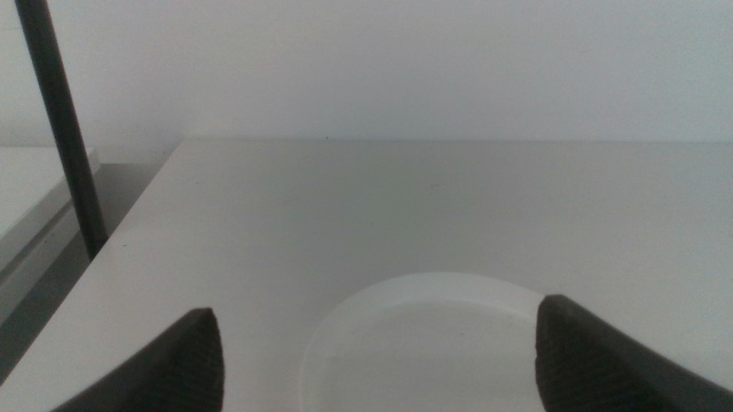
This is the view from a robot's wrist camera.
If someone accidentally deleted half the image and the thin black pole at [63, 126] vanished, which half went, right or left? Left.
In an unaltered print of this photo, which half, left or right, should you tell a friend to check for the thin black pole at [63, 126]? Left.
